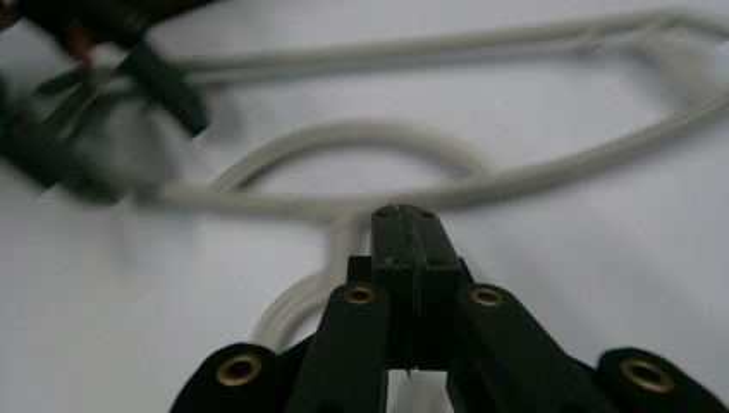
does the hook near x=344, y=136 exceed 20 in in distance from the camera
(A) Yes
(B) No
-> (B)
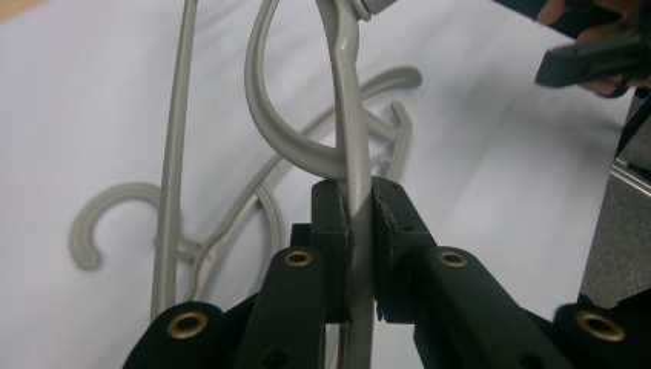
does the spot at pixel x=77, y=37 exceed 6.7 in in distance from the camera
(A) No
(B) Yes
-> (B)
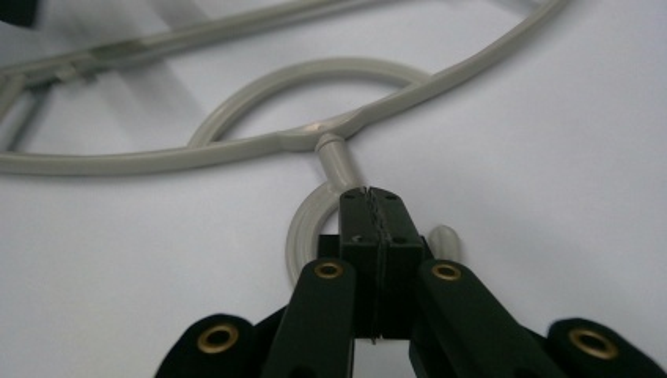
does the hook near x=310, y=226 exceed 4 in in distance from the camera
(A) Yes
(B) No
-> (A)
